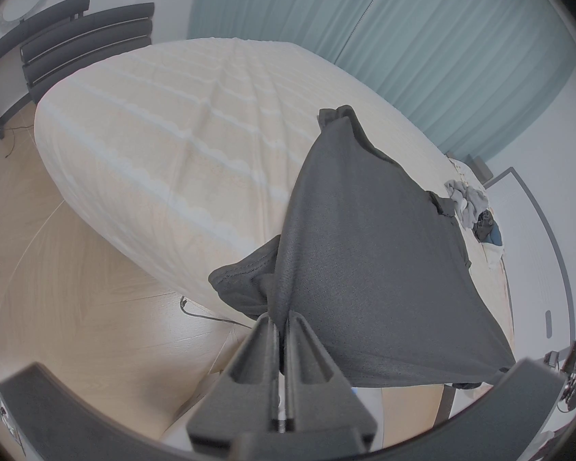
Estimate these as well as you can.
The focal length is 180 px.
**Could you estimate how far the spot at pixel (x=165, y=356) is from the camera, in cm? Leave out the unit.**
35.0

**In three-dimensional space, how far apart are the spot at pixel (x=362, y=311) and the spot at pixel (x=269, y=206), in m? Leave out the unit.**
0.141

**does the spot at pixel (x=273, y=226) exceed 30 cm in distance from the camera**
no

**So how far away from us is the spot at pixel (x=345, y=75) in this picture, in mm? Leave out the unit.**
789

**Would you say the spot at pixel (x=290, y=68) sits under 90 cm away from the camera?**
yes

